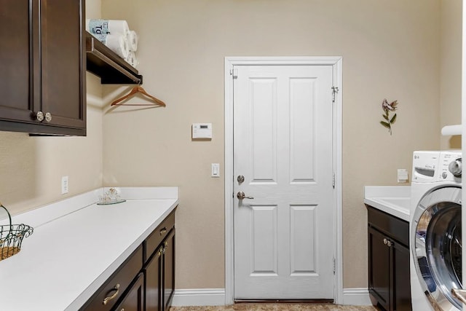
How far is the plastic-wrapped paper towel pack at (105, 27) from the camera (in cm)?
205.1
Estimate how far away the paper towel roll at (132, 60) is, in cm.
233.3
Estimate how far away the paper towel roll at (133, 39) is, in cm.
228.3
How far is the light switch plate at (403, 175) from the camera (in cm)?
249.2
